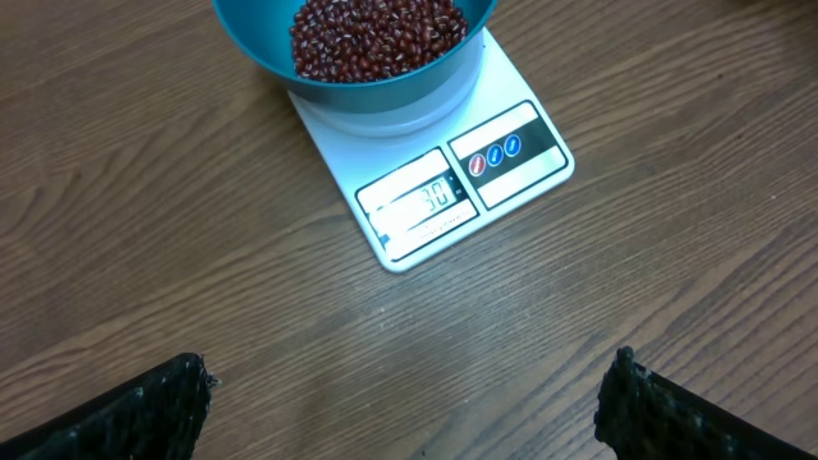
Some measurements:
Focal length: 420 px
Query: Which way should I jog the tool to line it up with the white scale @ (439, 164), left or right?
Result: It's right for the white scale @ (439, 164).
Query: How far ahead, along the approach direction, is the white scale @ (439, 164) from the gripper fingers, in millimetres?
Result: The white scale @ (439, 164): 205 millimetres.
